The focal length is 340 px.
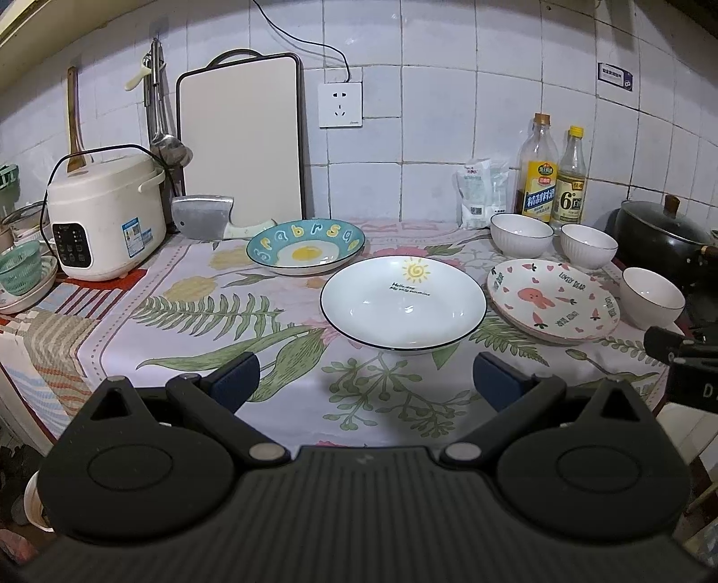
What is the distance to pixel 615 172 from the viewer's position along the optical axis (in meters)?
0.622

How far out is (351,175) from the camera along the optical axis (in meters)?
0.673

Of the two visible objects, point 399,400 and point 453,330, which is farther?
point 453,330

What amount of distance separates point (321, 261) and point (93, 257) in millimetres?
426

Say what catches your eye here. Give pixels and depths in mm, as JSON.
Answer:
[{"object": "rice cooker", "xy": [106, 215], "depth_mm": 453}, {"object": "floral cloth", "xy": [216, 310], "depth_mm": 441}]

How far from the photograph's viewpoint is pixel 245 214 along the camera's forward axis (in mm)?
658

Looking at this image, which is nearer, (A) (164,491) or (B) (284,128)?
(A) (164,491)

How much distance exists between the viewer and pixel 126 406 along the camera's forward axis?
6.8cm

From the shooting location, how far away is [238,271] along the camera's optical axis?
1.767 ft

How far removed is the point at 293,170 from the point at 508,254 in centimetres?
42.8

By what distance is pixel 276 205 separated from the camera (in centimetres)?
65.0

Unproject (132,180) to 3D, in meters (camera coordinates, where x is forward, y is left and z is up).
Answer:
(0.499, 0.426, 0.180)

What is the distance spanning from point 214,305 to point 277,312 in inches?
3.94

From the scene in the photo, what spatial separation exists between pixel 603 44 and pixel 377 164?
631 mm

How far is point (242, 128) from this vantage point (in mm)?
592

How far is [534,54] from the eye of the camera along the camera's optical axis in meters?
0.516

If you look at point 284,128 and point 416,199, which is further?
point 416,199

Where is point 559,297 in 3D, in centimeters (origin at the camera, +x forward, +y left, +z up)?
(43.1, -28.9, -3.0)
